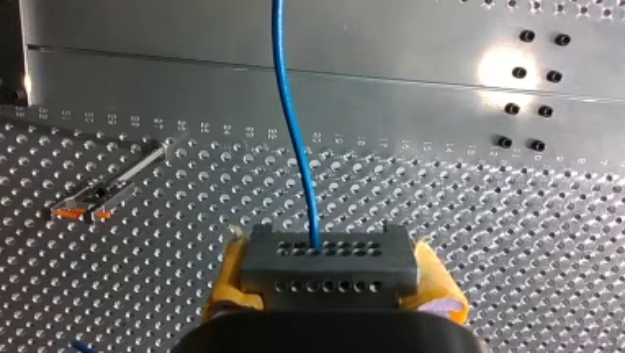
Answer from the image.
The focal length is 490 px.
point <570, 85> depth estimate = 42.4 cm
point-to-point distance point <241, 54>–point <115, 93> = 11.5 cm
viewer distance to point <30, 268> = 47.9 cm
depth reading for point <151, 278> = 48.4 cm
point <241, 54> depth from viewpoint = 42.1 cm
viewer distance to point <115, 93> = 43.2 cm
